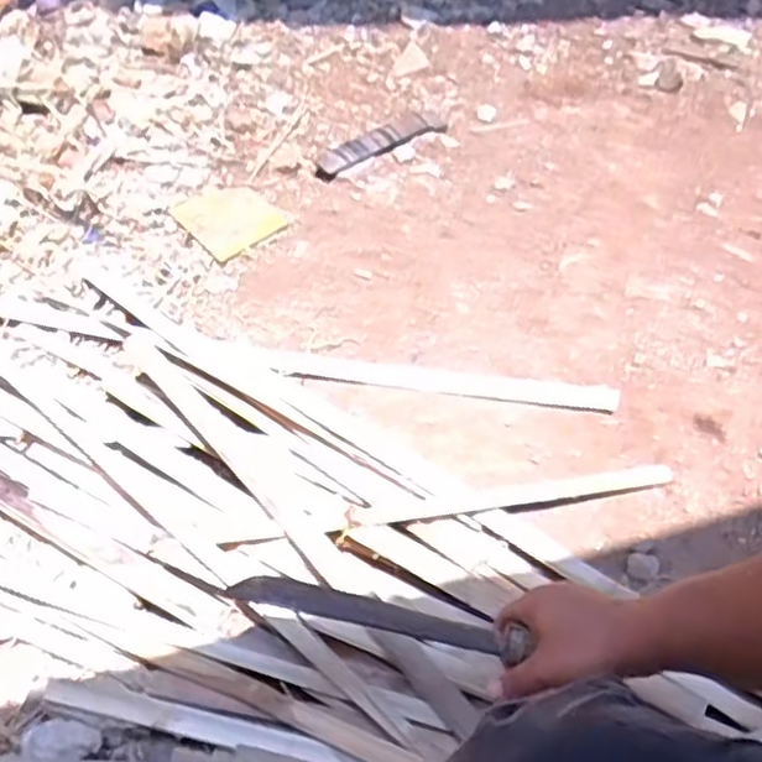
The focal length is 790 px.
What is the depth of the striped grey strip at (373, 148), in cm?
128.7
